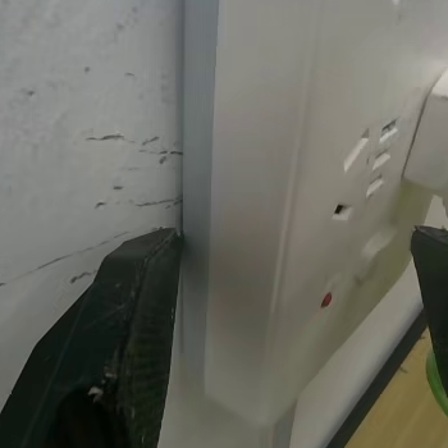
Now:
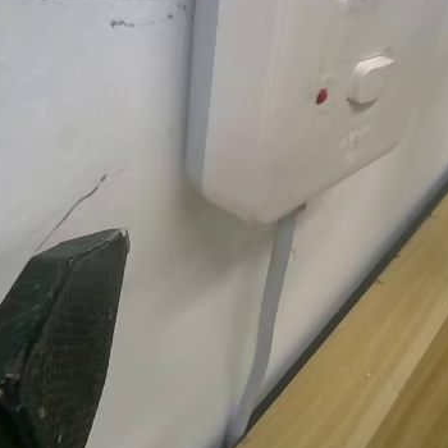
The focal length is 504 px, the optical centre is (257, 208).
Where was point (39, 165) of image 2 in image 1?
hidden
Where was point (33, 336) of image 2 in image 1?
on the gripper
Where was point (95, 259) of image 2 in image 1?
on the gripper
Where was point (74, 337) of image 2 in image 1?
on the gripper
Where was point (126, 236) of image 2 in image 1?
on the gripper
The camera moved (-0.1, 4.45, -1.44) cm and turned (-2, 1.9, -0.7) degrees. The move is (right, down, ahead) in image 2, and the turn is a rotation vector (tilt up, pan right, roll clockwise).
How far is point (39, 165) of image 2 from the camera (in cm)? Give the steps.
Match in image 1: hidden, so can't triangulate
Depth ≈ 10.6 cm
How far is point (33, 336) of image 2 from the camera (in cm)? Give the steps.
Match in image 1: it moves with the camera, so can't triangulate
Depth ≈ 6.4 cm
